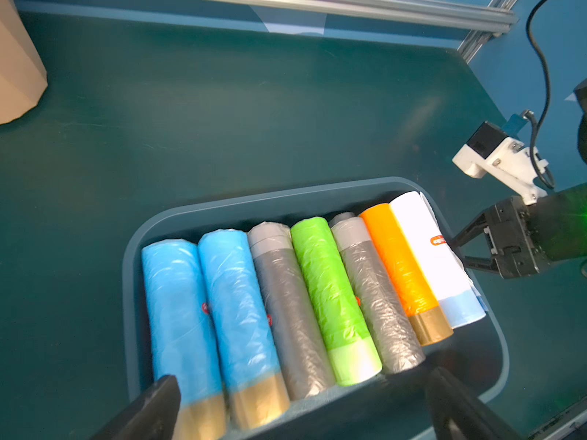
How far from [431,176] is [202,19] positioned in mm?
487

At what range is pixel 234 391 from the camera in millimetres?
180

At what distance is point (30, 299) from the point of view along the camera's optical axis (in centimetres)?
24.4

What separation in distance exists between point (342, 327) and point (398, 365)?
0.06 m

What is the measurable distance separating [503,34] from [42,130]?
33.78 inches

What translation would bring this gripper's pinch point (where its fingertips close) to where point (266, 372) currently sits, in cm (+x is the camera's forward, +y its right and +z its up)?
(9.4, -2.3, -5.5)

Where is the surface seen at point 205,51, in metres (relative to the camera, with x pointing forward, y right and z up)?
(0.443, -0.150, 0.269)

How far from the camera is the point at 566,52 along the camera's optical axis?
1.534ft

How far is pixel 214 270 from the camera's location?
0.709 feet

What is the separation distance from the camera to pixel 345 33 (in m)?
0.55

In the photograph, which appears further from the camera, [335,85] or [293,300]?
[335,85]

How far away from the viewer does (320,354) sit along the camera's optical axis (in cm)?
20.2

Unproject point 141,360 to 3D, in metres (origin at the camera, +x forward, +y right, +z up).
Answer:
(0.183, -0.114, -0.100)

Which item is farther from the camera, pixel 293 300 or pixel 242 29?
pixel 242 29

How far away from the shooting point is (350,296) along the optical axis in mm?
230

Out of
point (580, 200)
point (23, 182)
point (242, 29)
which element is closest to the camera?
point (580, 200)

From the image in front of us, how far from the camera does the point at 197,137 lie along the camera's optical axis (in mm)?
363

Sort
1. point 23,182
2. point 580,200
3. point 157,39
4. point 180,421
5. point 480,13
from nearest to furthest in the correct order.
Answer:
1. point 180,421
2. point 580,200
3. point 23,182
4. point 157,39
5. point 480,13

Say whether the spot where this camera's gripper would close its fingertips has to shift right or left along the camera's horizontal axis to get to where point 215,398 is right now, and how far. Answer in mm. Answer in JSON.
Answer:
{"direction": "left", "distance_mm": 60}

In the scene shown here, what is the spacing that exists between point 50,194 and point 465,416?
0.40 m

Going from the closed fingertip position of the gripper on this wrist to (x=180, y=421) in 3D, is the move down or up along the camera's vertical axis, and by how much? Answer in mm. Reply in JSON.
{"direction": "down", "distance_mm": 74}

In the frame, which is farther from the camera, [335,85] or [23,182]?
[335,85]

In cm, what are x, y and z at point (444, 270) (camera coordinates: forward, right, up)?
(25.7, 16.3, -5.2)

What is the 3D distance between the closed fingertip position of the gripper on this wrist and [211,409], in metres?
0.12

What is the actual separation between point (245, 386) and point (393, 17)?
0.63 metres

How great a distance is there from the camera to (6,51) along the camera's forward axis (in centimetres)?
27.3

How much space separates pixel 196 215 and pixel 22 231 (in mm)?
196
